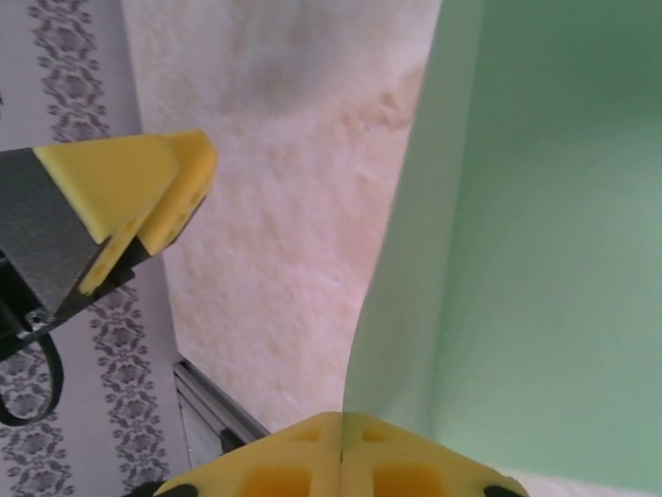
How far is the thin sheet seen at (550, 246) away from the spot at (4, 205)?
0.185 m
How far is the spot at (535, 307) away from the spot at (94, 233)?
0.162 m
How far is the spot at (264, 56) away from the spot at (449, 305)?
0.222 m
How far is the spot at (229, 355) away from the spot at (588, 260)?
0.401 m
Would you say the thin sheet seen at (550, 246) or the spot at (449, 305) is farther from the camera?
The spot at (449, 305)
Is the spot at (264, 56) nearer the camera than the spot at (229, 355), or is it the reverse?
The spot at (264, 56)
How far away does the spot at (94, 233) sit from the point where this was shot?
0.136 m
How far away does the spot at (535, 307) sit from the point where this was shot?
0.183 m
